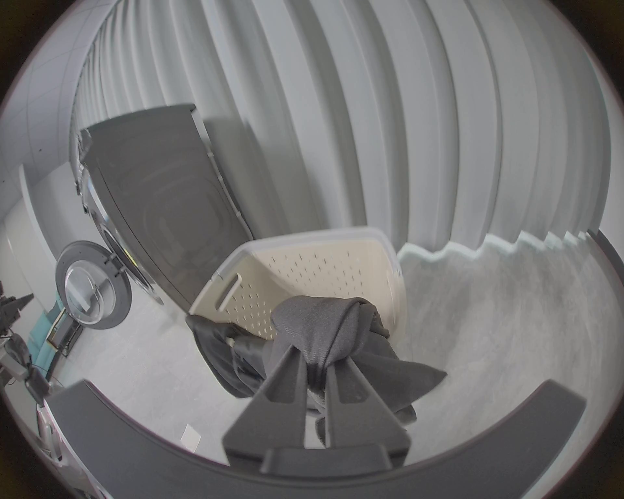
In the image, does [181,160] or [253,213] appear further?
[253,213]

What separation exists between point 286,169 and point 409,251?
0.671 m

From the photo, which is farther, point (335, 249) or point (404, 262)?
point (404, 262)

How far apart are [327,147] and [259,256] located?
0.435 meters

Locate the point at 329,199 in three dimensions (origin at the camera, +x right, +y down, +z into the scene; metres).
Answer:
(0.070, -0.208, 0.700)

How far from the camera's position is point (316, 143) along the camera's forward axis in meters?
0.564

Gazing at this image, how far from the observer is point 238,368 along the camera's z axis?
0.774 feet

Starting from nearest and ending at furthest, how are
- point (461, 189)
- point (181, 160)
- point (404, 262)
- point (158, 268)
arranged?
1. point (158, 268)
2. point (181, 160)
3. point (461, 189)
4. point (404, 262)

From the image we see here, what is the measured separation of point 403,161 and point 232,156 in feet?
2.255

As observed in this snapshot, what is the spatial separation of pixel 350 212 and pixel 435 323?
517 millimetres

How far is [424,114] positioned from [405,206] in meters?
0.346

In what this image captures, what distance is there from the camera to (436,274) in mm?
600

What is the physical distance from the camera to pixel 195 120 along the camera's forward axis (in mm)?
445

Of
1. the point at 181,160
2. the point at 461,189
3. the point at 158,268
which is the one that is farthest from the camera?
the point at 461,189

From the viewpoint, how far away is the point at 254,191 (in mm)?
742

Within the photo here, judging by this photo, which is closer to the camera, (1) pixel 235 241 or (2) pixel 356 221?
(1) pixel 235 241

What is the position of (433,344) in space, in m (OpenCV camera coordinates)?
(0.365, 0.292, 0.402)

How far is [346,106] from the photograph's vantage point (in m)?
0.473

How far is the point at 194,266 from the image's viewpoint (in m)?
0.466

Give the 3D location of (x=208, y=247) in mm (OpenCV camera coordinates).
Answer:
(-354, -5, 519)

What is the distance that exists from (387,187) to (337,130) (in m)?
0.266

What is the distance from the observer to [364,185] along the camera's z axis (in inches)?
24.94

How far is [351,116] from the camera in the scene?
1.606 feet
